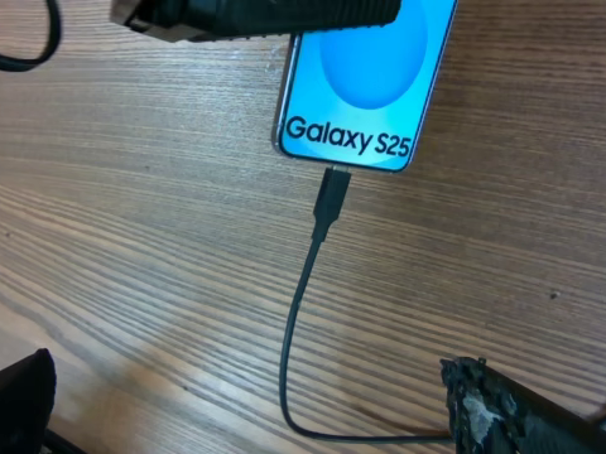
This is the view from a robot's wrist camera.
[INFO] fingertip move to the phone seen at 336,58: 1 inch right, then 3 inches up, then 4 inches forward.
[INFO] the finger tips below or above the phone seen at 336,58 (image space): Below.
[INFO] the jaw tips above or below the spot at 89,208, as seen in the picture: Below.
